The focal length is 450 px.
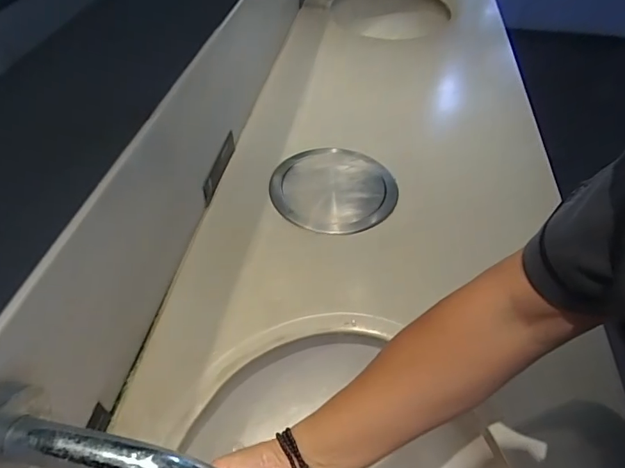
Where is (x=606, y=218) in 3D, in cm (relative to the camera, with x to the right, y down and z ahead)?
(17.5, -0.9, 26.8)

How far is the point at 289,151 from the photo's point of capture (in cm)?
76.3

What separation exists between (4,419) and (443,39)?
1145 millimetres

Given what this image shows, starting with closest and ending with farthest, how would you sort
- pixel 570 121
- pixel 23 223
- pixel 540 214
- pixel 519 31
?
pixel 540 214, pixel 23 223, pixel 570 121, pixel 519 31

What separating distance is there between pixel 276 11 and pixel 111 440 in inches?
49.13

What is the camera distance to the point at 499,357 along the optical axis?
0.328m

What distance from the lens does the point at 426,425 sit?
0.346 m

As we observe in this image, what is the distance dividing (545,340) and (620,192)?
11.8 centimetres

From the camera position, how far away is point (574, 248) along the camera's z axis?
0.930 ft

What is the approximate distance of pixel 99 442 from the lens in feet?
0.987

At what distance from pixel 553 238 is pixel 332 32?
3.247 feet

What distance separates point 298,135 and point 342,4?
0.662 meters

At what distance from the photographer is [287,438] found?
1.251ft

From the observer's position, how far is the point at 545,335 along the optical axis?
321 mm

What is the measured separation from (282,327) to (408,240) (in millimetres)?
244

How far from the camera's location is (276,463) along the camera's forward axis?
365mm

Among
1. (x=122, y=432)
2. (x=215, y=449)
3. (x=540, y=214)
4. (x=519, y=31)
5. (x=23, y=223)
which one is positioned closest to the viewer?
(x=122, y=432)

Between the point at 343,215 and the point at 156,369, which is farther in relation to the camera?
the point at 343,215

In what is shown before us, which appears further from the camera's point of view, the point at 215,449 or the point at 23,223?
the point at 23,223

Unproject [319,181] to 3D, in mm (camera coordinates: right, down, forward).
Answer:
(12, -83, 711)

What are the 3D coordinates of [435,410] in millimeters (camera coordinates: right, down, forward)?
(94, 134, 342)

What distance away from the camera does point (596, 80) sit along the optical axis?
191.0cm

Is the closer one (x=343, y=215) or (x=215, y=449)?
(x=215, y=449)
